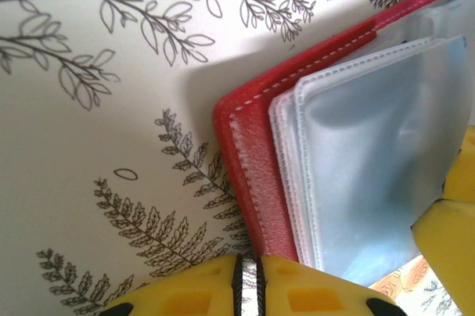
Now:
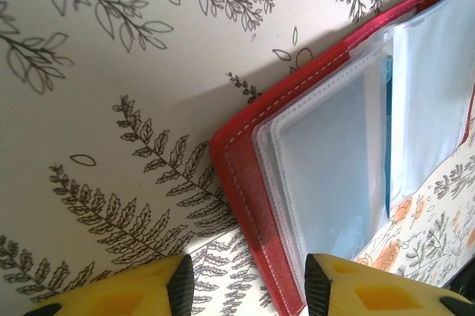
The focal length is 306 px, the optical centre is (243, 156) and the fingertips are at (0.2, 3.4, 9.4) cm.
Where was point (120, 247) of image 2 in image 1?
[158, 260]
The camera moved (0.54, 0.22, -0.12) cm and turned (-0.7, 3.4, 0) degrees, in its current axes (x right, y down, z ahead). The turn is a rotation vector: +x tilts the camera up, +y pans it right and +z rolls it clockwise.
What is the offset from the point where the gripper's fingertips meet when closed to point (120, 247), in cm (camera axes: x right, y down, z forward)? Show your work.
Match in image 1: (158, 260)
Lens distortion: small
With the camera's turn undone = (158, 260) rotated by (0.7, -3.4, 0) degrees = (138, 258)
Parallax in x = 138 - 120 = 18 px
Pixels from centre = 138 - 243 = -105 px
Depth = (focal length × move right - pixels from centre × move ahead) / parallax = (306 × 0.54 - (-105) × (-0.12)) / 18 = (165.24 - 12.6) / 18 = 152.64 / 18 = 8.5 cm
Right of the camera = (x - centre x) × depth / focal length = (120 - 243) × 8.5 / 306 = -3.4 cm
Down from the camera = (y - centre y) × depth / focal length = (247 - 156) × 8.5 / 306 = 2.5 cm
From the fingertips = (right, down, depth) - fingertips = (-3.4, 2.5, 8.5) - (0.2, 3.4, 9.4) = (-3.6, -0.9, -0.9) cm
Is that point where the fingertips would close? maybe
